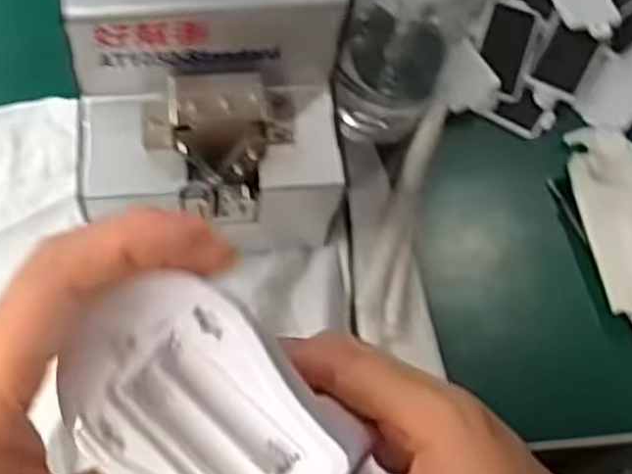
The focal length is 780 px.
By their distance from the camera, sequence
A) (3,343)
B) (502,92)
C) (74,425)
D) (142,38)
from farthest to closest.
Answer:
(502,92) > (142,38) > (74,425) > (3,343)

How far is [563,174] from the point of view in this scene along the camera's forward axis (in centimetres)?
46.1

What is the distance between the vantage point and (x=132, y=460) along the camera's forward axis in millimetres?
233

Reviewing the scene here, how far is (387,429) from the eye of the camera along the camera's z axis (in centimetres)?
28.1

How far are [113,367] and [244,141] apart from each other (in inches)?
5.74

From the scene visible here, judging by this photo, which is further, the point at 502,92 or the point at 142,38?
the point at 502,92

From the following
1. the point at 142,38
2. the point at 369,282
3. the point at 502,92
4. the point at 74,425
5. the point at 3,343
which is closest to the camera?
the point at 3,343

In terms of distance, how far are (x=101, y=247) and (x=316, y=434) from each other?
8.2 centimetres

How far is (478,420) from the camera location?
0.279 m

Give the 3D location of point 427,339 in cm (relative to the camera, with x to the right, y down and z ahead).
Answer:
(5.3, 5.1, 41.7)

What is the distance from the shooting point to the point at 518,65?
0.478m

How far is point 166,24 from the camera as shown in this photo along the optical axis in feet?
1.070

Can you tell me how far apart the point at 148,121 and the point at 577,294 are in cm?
24.9

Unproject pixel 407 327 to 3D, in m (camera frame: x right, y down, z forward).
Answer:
(0.043, 0.045, 0.416)

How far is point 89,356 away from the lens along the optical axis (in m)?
0.237

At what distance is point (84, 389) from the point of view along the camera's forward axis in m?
0.235

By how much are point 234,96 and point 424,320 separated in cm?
15.7

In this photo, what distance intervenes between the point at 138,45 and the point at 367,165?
0.167 meters

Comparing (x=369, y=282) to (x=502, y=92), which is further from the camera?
(x=502, y=92)

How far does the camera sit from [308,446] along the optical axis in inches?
9.19

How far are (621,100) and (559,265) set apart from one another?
11.0 centimetres

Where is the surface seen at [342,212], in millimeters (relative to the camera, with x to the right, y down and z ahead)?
(12, -14, 428)

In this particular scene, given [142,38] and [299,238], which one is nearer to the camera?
[142,38]
